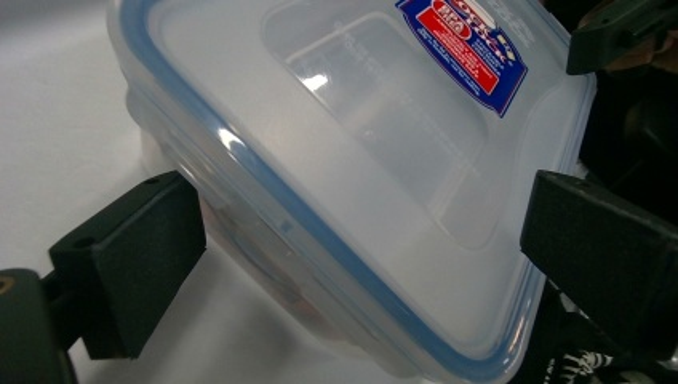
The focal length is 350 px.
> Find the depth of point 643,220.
roughly 6.6 centimeters
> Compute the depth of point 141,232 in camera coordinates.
roughly 6.7 centimeters
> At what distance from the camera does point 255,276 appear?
roughly 12.7 centimeters
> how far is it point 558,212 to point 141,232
roughly 9.4 centimeters
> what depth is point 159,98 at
roughly 7.5 centimeters
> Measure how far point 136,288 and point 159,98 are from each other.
roughly 4.0 centimeters
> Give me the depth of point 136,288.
roughly 6.6 centimeters
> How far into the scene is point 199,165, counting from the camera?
roughly 8.0 centimeters
